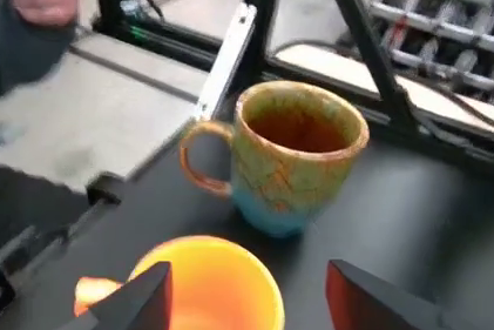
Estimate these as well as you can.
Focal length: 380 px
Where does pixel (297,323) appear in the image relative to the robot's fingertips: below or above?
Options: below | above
below
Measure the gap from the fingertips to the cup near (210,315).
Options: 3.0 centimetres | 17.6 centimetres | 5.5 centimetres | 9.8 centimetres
17.6 centimetres
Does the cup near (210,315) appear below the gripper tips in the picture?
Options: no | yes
yes
